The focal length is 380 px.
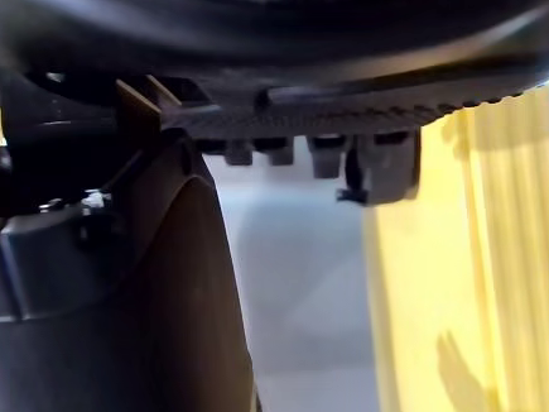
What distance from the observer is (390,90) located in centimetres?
6.7

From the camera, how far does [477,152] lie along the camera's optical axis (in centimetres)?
17.8

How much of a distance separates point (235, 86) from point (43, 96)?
3.0 cm

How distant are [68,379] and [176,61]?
0.144 ft

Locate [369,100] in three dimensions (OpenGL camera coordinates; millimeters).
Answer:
(18, 20, -71)

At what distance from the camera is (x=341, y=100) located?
71 mm

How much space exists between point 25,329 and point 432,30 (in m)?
0.065

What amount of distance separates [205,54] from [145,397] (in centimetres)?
4.7

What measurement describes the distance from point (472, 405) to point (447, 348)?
0.029 meters

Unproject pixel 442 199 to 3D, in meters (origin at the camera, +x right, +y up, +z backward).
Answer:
(0.086, 0.004, -0.199)

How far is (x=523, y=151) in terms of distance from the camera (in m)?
0.180

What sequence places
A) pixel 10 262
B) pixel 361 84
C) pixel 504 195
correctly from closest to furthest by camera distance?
pixel 10 262 < pixel 361 84 < pixel 504 195

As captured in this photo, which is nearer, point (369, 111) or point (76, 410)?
point (76, 410)

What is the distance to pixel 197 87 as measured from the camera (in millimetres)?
65

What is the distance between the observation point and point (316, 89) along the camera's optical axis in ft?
0.218

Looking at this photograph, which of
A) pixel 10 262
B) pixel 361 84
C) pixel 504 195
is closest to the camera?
pixel 10 262

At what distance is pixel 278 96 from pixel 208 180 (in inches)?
0.90

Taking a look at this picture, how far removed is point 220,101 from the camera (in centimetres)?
7.0

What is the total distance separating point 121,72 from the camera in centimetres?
5.6

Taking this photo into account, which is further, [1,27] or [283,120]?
[283,120]

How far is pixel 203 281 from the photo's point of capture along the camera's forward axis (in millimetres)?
68

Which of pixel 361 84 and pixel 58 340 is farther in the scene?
pixel 361 84

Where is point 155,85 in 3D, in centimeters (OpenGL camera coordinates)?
(-2.0, 2.0, -6.2)
